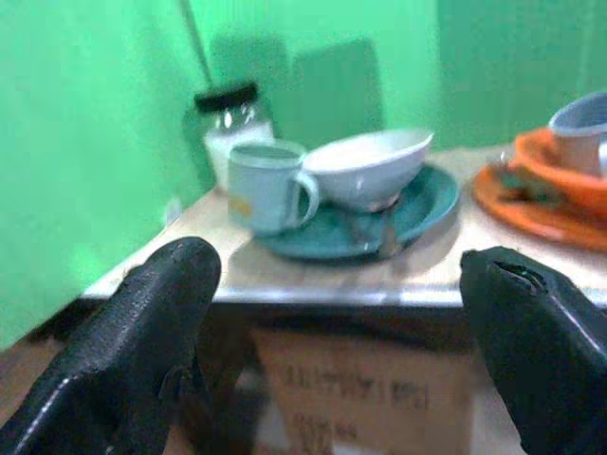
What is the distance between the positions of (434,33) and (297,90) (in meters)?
0.200

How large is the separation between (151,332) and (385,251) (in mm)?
279

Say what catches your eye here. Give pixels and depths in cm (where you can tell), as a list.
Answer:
- pale green mug (266,185): 35.4 cm
- teal plate (417,204): 40.2 cm
- spoon (386,232): 34.7 cm
- glass jar (231,119)
- white bowl (364,167): 35.5 cm

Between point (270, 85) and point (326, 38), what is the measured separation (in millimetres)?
107

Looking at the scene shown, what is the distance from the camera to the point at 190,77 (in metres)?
0.562

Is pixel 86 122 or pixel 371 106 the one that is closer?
pixel 86 122

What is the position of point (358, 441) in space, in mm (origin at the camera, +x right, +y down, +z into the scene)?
(91, 376, 670)

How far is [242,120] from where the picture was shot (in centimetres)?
53.4

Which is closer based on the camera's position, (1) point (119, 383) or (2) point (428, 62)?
(1) point (119, 383)

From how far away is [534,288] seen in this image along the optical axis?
0.073 meters

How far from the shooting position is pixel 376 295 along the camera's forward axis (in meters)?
0.312

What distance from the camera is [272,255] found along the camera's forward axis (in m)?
0.398

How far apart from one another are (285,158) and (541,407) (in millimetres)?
352

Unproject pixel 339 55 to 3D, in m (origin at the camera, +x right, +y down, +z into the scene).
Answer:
(0.046, -0.238, 0.529)

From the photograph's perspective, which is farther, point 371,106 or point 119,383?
point 371,106

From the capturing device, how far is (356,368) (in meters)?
0.558

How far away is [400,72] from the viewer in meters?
0.516

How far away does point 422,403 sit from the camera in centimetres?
54.5
